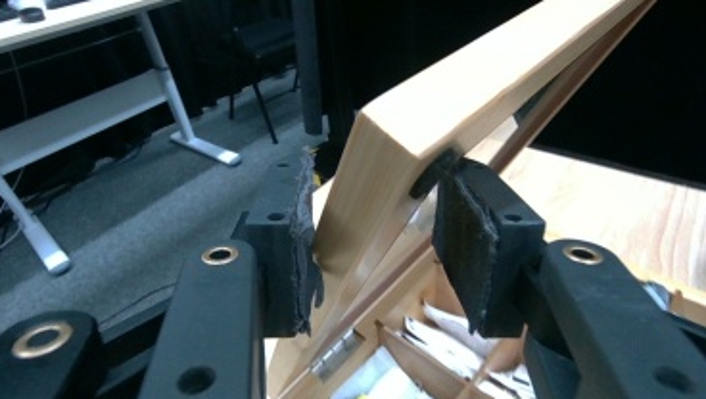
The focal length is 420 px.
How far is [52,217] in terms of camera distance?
1.667m

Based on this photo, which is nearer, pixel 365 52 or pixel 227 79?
pixel 365 52

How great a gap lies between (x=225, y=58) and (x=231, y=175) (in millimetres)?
839

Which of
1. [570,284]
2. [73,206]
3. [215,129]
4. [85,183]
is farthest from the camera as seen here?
[215,129]

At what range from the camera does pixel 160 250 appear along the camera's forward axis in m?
1.454

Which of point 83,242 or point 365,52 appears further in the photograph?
point 83,242

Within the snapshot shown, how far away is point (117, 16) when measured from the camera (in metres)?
1.305

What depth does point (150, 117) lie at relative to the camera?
212.9 centimetres

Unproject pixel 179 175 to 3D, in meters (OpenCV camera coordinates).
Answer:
(-0.770, -0.107, 1.832)

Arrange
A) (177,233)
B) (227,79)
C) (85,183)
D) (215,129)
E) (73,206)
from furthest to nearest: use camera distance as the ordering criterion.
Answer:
(227,79) > (215,129) > (85,183) > (73,206) > (177,233)

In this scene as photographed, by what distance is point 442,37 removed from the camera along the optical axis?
1.127 meters

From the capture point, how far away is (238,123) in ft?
7.178

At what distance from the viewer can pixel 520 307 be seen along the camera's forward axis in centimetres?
8.0

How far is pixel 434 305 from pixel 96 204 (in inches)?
70.74

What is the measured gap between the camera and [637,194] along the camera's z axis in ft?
1.518

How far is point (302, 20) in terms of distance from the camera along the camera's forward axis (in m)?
1.369

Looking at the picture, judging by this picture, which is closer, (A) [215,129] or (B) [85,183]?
(B) [85,183]

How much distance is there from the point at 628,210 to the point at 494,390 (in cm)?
31.0

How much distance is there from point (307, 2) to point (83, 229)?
119.7 cm

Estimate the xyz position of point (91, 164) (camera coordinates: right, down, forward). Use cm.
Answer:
(-122.1, -16.6, 191.1)

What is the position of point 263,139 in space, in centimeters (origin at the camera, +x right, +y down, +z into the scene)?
(-43.5, -29.4, 202.2)

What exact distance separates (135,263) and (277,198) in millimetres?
1531

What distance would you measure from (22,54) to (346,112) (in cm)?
125.3
